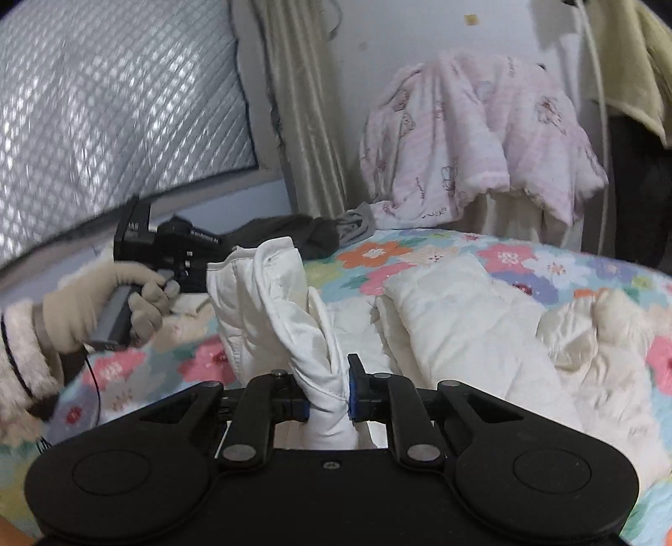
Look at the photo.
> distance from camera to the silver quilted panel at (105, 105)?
86.4 cm
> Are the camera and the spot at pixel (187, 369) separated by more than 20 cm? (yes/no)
yes
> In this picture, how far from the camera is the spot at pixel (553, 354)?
30.2 cm
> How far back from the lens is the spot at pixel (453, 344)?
26.5 cm
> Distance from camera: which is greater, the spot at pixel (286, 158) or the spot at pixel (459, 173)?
the spot at pixel (286, 158)
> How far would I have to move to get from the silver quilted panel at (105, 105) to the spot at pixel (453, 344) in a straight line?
143.1 cm
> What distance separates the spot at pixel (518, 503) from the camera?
3.8 cm
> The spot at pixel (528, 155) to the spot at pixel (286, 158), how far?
114.4 cm
